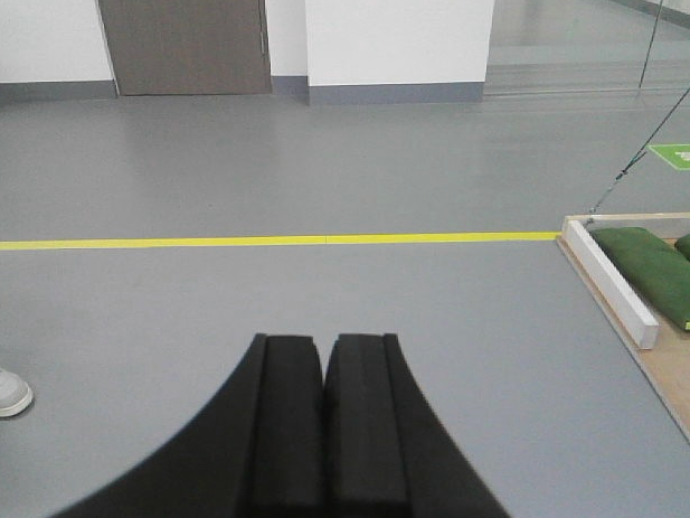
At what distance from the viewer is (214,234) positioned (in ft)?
6.191

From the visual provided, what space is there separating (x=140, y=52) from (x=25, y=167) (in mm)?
1058

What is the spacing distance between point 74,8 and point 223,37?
0.810m

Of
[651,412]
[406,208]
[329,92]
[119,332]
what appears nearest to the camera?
[651,412]

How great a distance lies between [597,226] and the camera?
5.695 ft

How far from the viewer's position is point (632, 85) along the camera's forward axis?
10.179 ft

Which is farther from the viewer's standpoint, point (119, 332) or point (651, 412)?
point (119, 332)

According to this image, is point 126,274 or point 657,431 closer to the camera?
point 657,431

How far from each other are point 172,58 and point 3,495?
102.38 inches

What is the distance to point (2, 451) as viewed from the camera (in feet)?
3.822

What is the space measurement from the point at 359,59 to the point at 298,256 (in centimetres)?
155.3

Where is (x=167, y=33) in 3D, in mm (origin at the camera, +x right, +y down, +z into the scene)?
(-994, -1264, 3025)

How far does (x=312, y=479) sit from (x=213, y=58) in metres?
3.317

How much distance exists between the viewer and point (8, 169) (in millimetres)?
2379

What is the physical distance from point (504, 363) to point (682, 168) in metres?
1.471

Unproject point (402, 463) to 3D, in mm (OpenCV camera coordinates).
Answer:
(10, 35, 98)

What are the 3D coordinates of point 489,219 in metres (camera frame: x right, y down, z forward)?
(0.499, -0.137, 1.938)

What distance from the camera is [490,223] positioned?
191.5 cm

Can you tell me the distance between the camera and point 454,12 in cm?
276.5

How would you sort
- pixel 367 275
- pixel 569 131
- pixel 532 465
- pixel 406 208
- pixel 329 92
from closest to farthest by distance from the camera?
pixel 532 465 < pixel 367 275 < pixel 406 208 < pixel 569 131 < pixel 329 92

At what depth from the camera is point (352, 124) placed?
274.4 centimetres

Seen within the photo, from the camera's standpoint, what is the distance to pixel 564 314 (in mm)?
1502

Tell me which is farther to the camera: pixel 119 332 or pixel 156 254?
pixel 156 254
